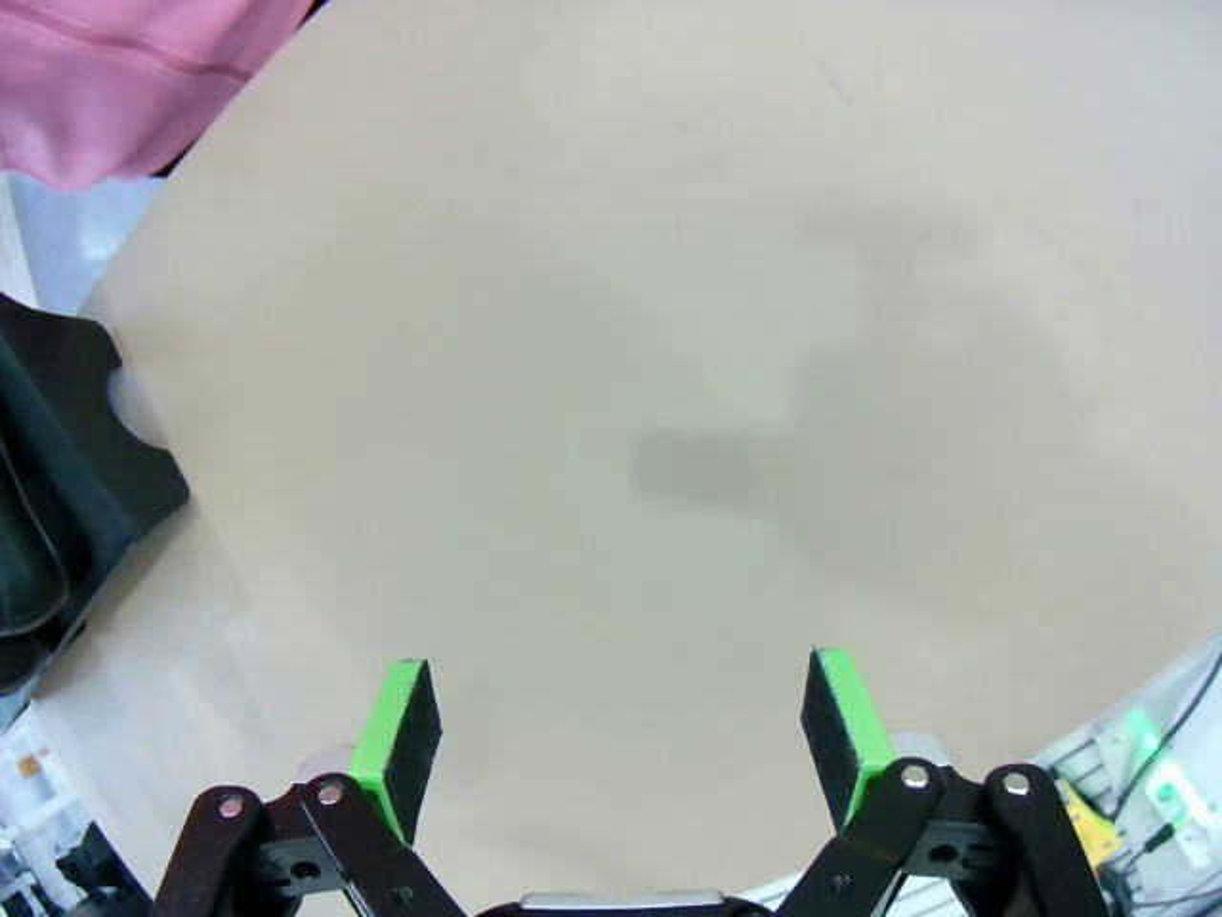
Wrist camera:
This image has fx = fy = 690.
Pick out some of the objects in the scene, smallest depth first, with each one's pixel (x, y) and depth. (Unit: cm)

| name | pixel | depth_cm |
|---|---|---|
| black plastic part | [79, 490] | 35.0 |
| yellow object | [1098, 837] | 37.2 |
| black plastic part | [90, 864] | 200.6 |

